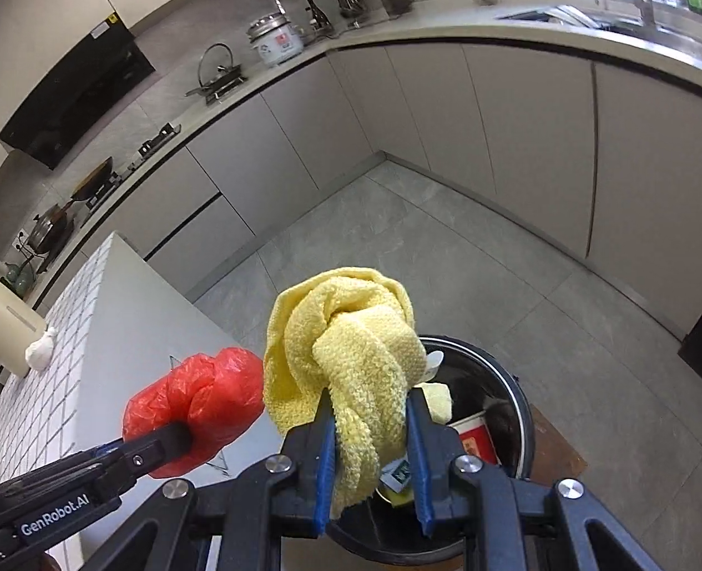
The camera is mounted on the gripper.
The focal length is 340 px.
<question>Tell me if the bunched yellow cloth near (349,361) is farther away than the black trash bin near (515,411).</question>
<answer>no</answer>
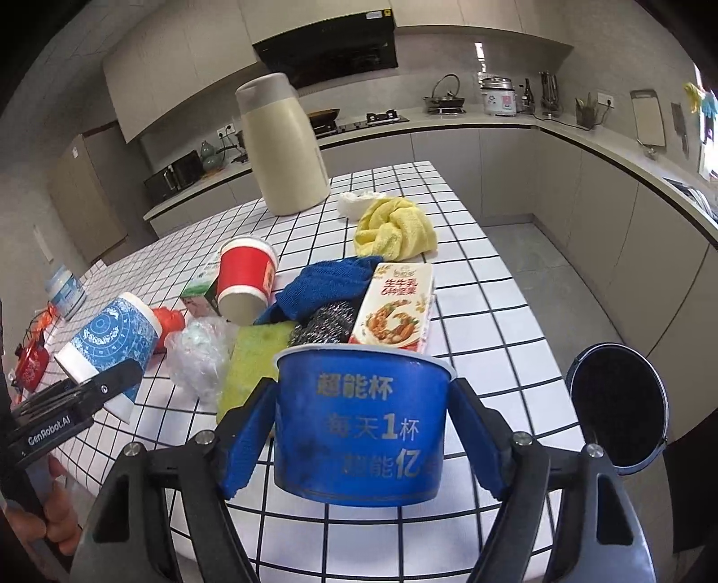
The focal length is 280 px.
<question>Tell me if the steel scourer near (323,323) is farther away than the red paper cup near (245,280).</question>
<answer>no</answer>
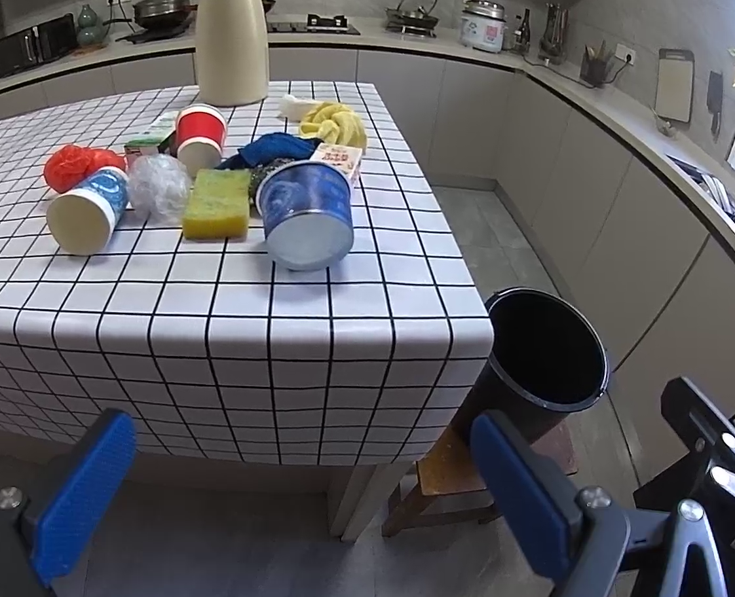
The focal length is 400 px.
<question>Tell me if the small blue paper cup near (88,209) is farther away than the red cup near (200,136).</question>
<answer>no</answer>
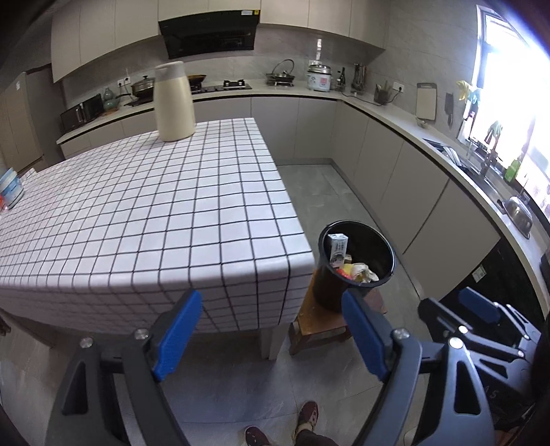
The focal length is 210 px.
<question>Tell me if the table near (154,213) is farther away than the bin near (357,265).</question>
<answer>no</answer>
